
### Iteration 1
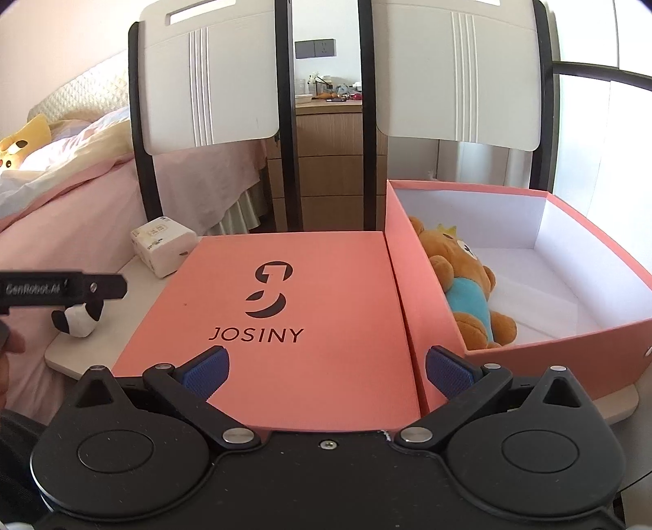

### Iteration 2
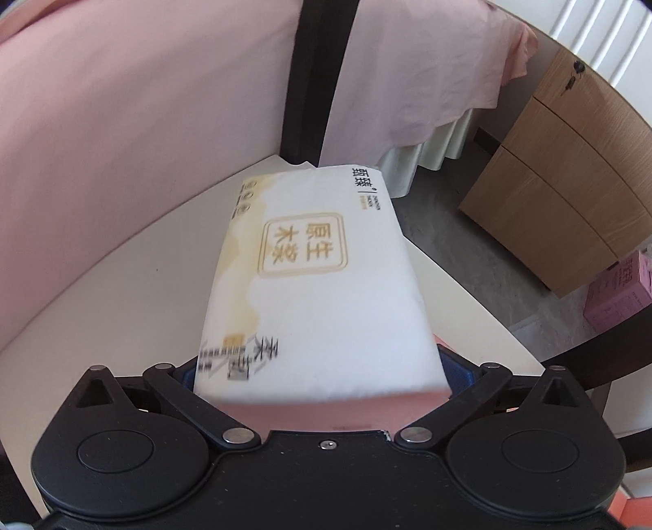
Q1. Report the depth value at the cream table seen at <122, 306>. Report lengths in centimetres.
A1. The distance between the lens and the cream table seen at <122, 306> is 16.7 centimeters.

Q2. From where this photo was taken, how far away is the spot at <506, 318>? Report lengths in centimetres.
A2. The camera's distance to the spot at <506, 318> comes out to 65.9 centimeters.

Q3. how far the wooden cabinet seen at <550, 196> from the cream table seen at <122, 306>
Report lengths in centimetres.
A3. As the crow flies, the wooden cabinet seen at <550, 196> to the cream table seen at <122, 306> is 72.0 centimeters.

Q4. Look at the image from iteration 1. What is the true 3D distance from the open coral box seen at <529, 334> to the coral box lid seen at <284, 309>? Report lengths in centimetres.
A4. Going straight from the open coral box seen at <529, 334> to the coral box lid seen at <284, 309> covers 28.5 centimeters.

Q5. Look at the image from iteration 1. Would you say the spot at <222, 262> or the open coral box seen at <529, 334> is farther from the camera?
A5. Between the spot at <222, 262> and the open coral box seen at <529, 334>, the greater distance from the camera belongs to the spot at <222, 262>.

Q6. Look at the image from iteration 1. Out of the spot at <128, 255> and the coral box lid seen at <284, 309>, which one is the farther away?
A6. For the spot at <128, 255> versus the coral box lid seen at <284, 309>, the deeper object is the spot at <128, 255>.

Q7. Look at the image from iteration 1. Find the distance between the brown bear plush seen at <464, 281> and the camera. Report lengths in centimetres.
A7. The estimated depth of the brown bear plush seen at <464, 281> from the camera is 27.8 centimeters.

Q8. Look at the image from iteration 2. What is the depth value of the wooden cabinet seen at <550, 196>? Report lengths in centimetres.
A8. The z-distance from the camera to the wooden cabinet seen at <550, 196> is 50.7 centimeters.

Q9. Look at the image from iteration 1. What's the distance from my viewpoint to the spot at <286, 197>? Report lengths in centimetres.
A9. The spot at <286, 197> sits 49.7 centimeters from the camera.

